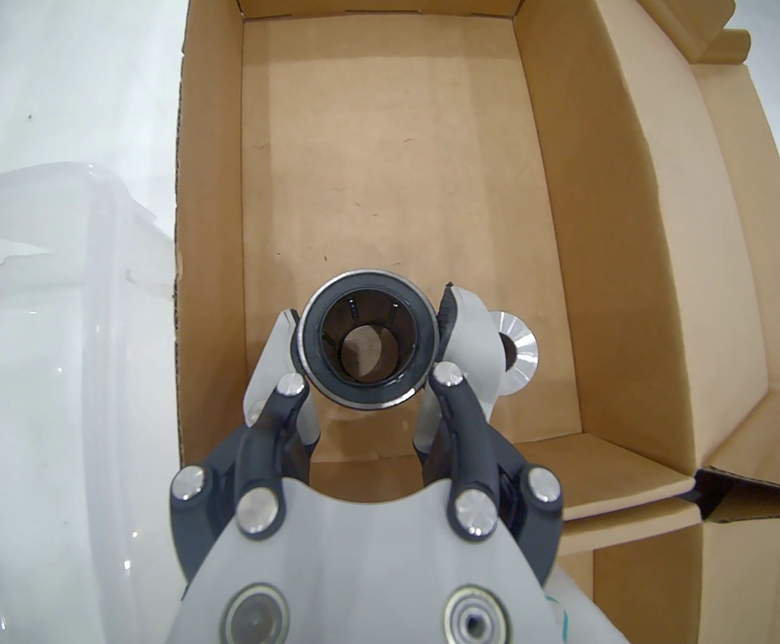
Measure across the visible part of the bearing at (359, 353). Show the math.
Actual size: about 5.1 cm
Edges: (334, 400), (402, 277)
Apparent size = sqrt((402 - 334)^2 + (400 - 277)^2) = 141 px
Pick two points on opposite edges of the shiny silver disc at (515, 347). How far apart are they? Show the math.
Actual size: about 3.3 cm
Edges: (512, 314), (520, 389)
Apparent size = sqrt((520 - 512)^2 + (389 - 314)^2) = 75 px
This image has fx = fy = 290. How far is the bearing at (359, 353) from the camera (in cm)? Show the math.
Distance = focal length * actual size / apparent size = 290 * 5.1 / 141 = 10.5 cm
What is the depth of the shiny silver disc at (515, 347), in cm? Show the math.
Distance = focal length * actual size / apparent size = 290 * 3.3 / 75 = 12.8 cm
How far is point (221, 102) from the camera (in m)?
0.16
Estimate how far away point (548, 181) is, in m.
0.19
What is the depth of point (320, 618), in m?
0.04
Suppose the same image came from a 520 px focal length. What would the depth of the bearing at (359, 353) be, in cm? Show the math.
Distance = focal length * actual size / apparent size = 520 * 5.1 / 141 = 18.8 cm
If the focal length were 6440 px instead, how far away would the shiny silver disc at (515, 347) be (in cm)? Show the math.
Distance = focal length * actual size / apparent size = 6440 * 3.3 / 75 = 283.4 cm
